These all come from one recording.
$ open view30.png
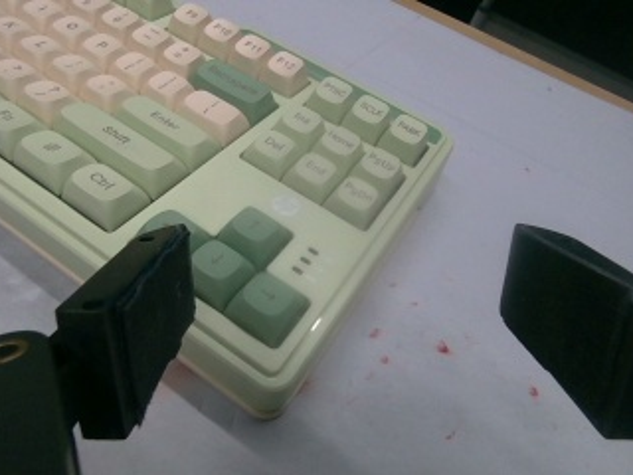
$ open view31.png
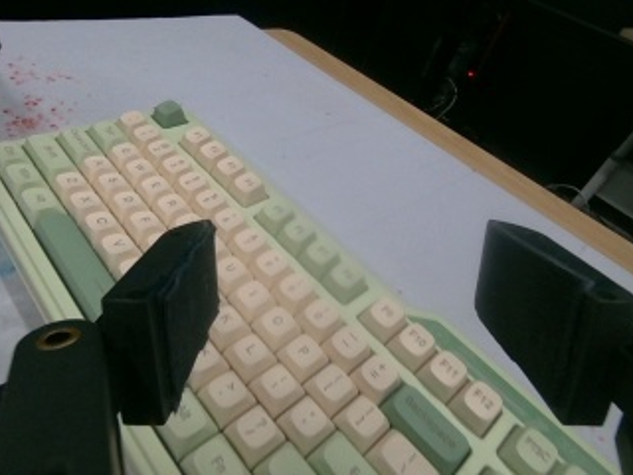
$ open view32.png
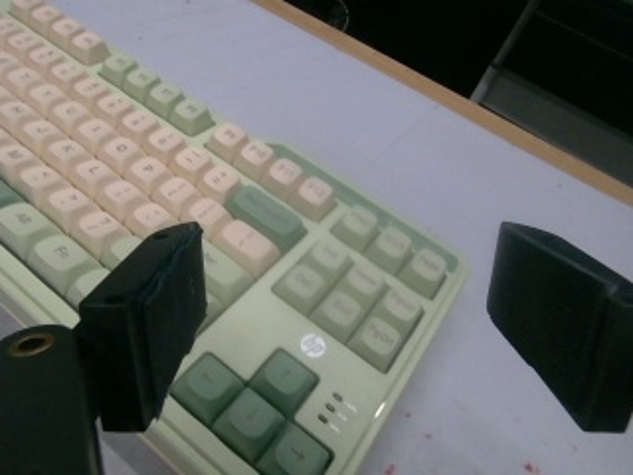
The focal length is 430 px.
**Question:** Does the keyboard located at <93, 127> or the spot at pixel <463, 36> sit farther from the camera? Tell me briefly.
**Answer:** the spot at pixel <463, 36>

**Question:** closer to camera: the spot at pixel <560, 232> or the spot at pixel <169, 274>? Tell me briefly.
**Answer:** the spot at pixel <169, 274>

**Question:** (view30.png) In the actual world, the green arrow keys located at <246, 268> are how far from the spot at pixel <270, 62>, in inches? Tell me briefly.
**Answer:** Around 4.4 inches, point to point.

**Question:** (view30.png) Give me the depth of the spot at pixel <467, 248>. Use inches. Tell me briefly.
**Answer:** 8.1 inches, roughly.

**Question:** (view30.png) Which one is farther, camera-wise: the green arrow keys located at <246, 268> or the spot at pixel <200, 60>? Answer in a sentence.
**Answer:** The spot at pixel <200, 60> is further away.

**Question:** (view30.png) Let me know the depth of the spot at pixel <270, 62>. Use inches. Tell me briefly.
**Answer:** Roughly 7.7 inches from the viewpoint.

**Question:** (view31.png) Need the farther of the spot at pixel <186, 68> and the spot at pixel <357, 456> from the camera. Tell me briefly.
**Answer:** Farther: the spot at pixel <186, 68>

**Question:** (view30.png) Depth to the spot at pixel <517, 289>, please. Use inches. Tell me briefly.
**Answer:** About 3.7 inches from the camera.

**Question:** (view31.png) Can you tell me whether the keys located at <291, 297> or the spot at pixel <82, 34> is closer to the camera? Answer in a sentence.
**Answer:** Pretty sure it's the keys located at <291, 297>.

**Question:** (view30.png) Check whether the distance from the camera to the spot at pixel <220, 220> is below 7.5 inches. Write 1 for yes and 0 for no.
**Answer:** 1

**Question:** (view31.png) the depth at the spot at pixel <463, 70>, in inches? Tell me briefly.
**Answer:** Estimated at 70.9 inches.

